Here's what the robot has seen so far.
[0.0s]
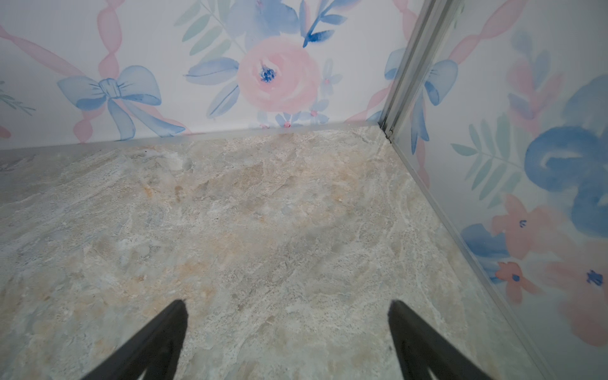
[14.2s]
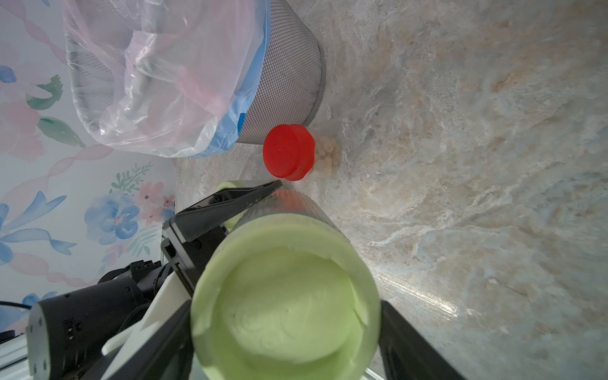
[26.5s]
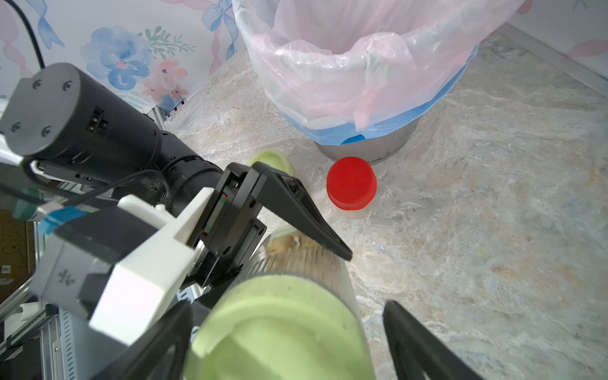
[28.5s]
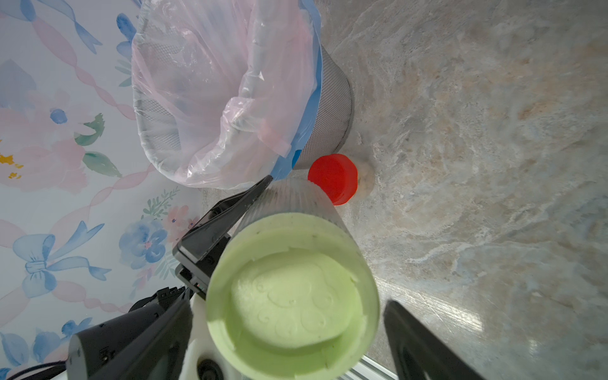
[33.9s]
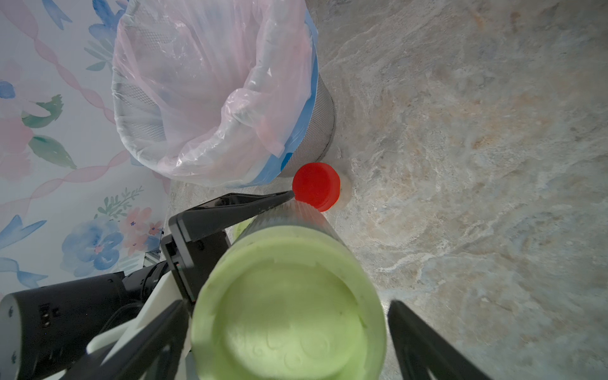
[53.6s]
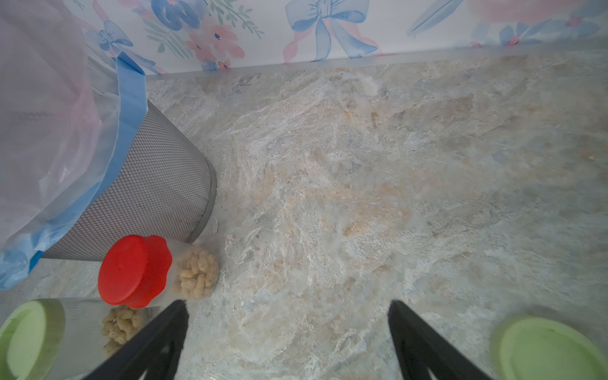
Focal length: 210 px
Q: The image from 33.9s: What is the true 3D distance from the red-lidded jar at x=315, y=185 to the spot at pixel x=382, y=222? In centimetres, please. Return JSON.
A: {"estimate_cm": 16.1}
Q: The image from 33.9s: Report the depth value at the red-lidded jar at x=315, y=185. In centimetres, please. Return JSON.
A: {"estimate_cm": 31.5}
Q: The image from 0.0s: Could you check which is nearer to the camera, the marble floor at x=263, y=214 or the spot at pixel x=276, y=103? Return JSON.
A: {"estimate": "marble floor at x=263, y=214"}
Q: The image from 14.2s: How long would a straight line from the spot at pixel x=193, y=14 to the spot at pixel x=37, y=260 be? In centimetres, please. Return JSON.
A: {"estimate_cm": 72.0}
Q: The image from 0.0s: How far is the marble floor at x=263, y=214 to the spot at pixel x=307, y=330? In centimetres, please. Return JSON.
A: {"estimate_cm": 14.1}
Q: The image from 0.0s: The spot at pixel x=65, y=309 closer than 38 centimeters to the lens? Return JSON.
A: {"estimate": true}
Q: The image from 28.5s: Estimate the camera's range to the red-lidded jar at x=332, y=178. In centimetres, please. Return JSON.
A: {"estimate_cm": 30.2}
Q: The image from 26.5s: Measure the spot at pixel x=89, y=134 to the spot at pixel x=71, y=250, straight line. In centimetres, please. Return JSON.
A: {"estimate_cm": 8.5}
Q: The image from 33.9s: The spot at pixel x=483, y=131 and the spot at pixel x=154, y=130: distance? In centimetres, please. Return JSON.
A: {"estimate_cm": 48.4}
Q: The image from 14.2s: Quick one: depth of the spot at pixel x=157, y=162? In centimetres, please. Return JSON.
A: {"estimate_cm": 70.1}
